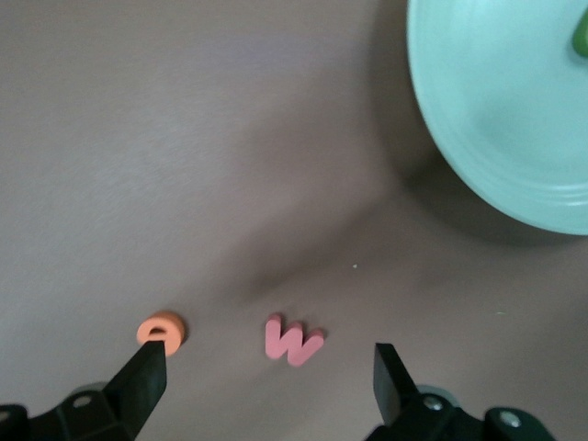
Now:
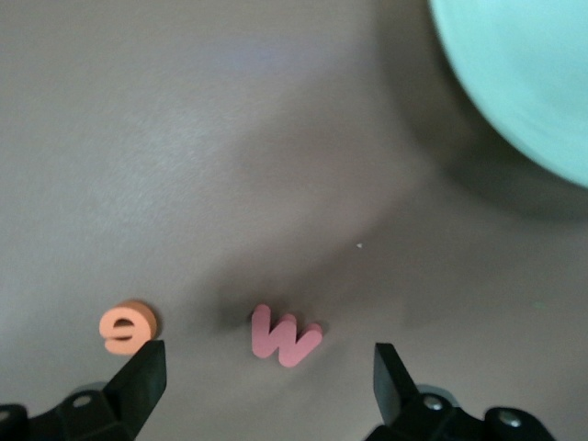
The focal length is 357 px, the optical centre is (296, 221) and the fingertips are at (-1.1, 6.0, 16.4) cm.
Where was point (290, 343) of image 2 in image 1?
[297, 346]
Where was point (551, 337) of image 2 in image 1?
[511, 342]
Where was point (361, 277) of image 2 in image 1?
[355, 290]
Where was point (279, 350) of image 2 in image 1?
[288, 352]
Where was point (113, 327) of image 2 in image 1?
[149, 334]
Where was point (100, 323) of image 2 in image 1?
[138, 331]
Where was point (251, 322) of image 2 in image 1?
[265, 328]
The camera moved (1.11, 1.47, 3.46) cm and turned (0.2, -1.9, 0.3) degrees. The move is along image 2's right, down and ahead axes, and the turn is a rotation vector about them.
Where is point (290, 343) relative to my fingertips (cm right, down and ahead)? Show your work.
In image 1: (297, 346)
Lens distortion: small
With the camera's turn undone = (297, 346) rotated by (-0.2, 1.9, -0.3) degrees = (310, 347)
Disparity in x = 310 − 290 = 20 px
Pixels from centre = 310 − 296 = 14 px
Depth = (focal length × move right − pixels from centre × move ahead) / disparity = (357 × 1.11 − 14 × 3.46) / 20 = (396.27 − 48.44) / 20 = 347.83 / 20 = 17.4 cm
Right of the camera = (x − centre x) × depth / focal length = (290 − 296) × 17.4 / 357 = -0.3 cm
Down from the camera = (y − centre y) × depth / focal length = (343 − 221) × 17.4 / 357 = 5.9 cm
From the fingertips = (right, down, depth) − fingertips = (-0.3, 5.9, 17.4) − (-1.1, 6.0, 16.4) = (0.8, -0.1, 1.0) cm
Between the fingers? maybe
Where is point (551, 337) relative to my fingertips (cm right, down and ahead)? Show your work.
In image 1: (511, 342)
Lens distortion: small
With the camera's turn undone = (511, 342) rotated by (-0.2, 1.9, -0.3) degrees = (528, 345)
Disparity in x = 528 − 551 = -23 px
Pixels from centre = 528 − 296 = 232 px
Depth = (focal length × move right − pixels from centre × move ahead) / disparity = (357 × 1.11 − 232 × 3.46) / (-23) = (396.27 − 802.72) / (-23) = -406.45 / (-23) = 17.7 cm
Right of the camera ≈ 12.8 cm
Down from the camera ≈ 5.8 cm
From the fingertips = (right, down, depth) − fingertips = (12.8, 5.8, 17.7) − (-1.1, 6.0, 16.4) = (13.9, -0.2, 1.3) cm
Between the fingers? no
